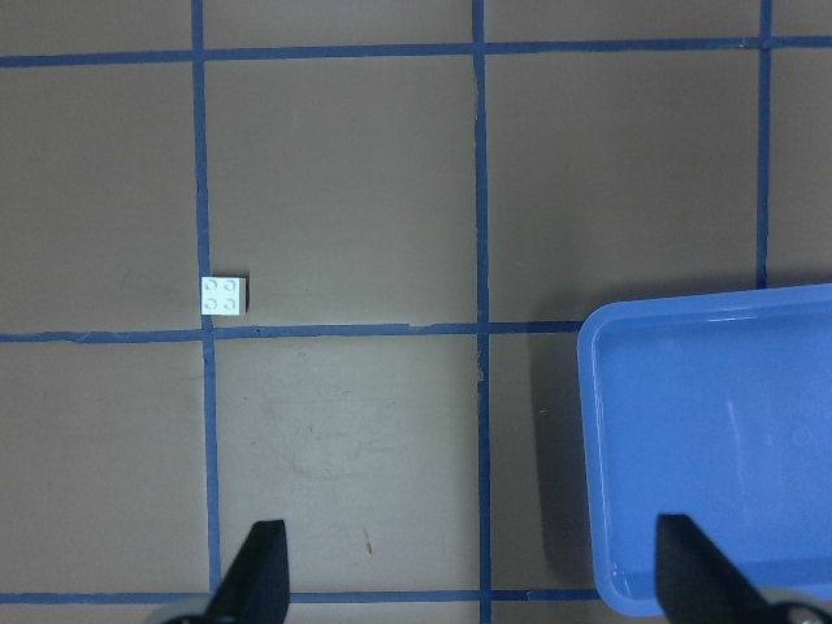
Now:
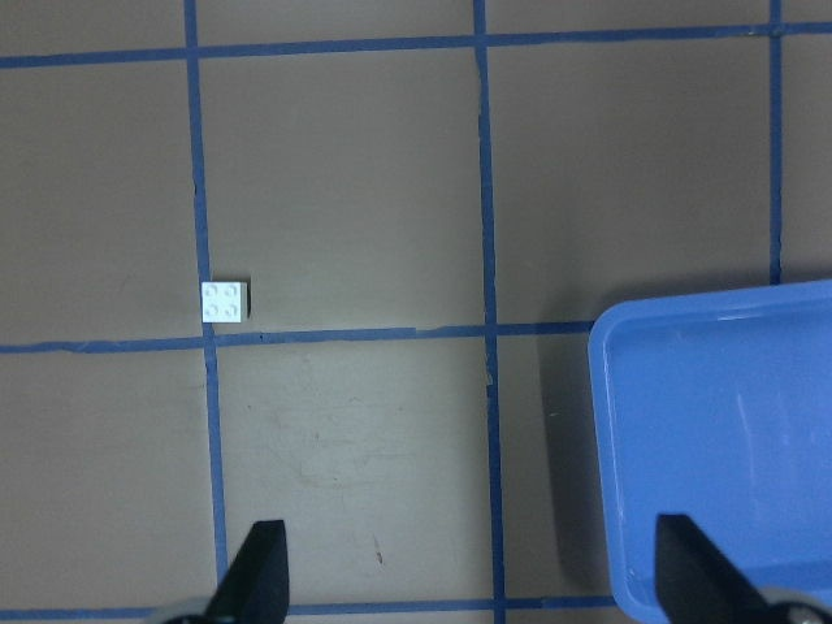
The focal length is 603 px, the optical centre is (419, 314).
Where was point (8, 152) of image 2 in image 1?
[20, 147]
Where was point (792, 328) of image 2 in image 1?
[777, 332]
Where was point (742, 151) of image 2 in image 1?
[730, 158]
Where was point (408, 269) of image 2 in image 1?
[403, 267]
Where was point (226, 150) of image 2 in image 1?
[230, 148]
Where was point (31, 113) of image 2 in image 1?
[43, 110]
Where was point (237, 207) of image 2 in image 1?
[238, 203]
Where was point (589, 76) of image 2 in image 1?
[582, 83]
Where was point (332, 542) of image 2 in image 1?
[323, 533]
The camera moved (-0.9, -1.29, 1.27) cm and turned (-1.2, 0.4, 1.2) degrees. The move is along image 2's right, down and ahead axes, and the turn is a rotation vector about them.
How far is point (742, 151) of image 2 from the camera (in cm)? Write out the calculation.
Same point in image 1: (730, 158)
Lens distortion: small
With the camera's turn undone = (730, 158) rotated by (1.2, -0.4, -1.2) degrees = (723, 139)
Parallax in x = 723 - 742 = -19 px
Pixels from centre = 723 - 419 = 304 px
Depth = (focal length * move right - pixels from centre * move ahead) / parallax = (603 * (-0.9) - 304 * 1.27) / (-19) = (-542.7 - 386.08) / (-19) = -928.78 / (-19) = 48.9 cm
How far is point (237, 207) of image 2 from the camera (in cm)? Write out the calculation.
Same point in image 1: (238, 203)
Lens distortion: small
With the camera's turn undone = (238, 203) rotated by (1.2, -0.4, -1.2) degrees = (230, 194)
Parallax in y = 194 - 207 = -13 px
Pixels from centre = 194 - 314 = -120 px
Depth = (focal length * move down - pixels from centre * move ahead) / parallax = (603 * (-1.29) - (-120) * 1.27) / (-13) = (-777.87 - (-152.4)) / (-13) = -625.47 / (-13) = 48.1 cm
